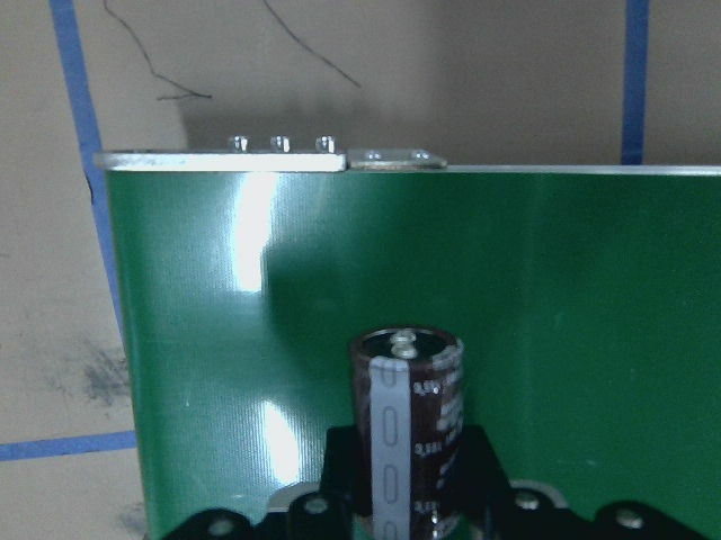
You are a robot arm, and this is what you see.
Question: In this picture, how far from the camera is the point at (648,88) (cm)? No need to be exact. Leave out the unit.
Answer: 23

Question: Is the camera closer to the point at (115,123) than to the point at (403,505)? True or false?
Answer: false

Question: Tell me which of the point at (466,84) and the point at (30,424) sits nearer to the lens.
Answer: point at (466,84)

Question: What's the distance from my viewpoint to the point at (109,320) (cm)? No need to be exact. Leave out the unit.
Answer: 26

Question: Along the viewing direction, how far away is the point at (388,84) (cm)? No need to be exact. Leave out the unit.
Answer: 23

